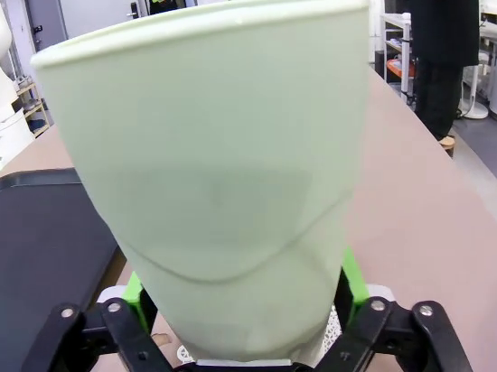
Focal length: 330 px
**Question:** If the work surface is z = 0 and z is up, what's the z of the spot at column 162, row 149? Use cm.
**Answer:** 13.6

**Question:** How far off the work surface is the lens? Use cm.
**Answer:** 16.0

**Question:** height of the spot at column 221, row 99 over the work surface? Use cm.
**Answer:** 14.3

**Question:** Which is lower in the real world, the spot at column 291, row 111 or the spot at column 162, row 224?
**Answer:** spot at column 162, row 224

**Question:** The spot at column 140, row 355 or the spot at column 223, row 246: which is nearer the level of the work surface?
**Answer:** spot at column 140, row 355

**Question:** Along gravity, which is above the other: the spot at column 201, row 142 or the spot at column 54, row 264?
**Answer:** spot at column 201, row 142

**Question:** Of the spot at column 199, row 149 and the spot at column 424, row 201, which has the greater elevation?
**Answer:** spot at column 199, row 149

